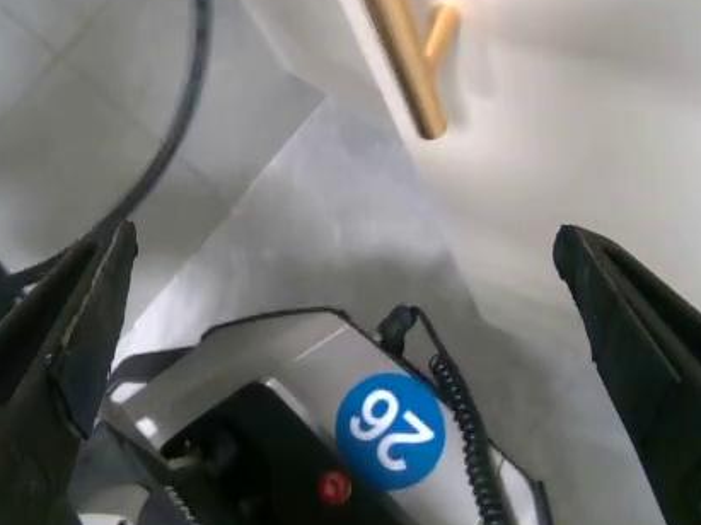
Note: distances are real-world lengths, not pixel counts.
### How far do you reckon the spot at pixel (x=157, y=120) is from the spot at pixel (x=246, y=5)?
7.3 inches

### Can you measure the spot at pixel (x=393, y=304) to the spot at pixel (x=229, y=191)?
12.6 inches

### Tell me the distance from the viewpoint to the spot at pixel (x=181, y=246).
35.1 inches

